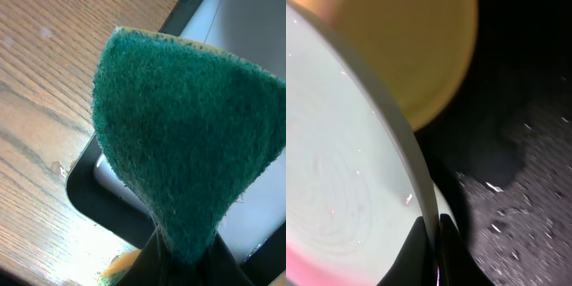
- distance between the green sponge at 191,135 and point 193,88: 1.2 centimeters
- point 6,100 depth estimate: 24.8 centimeters
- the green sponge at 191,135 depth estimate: 6.7 centimeters
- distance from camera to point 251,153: 6.6 centimeters
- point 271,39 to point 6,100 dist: 22.8 centimeters
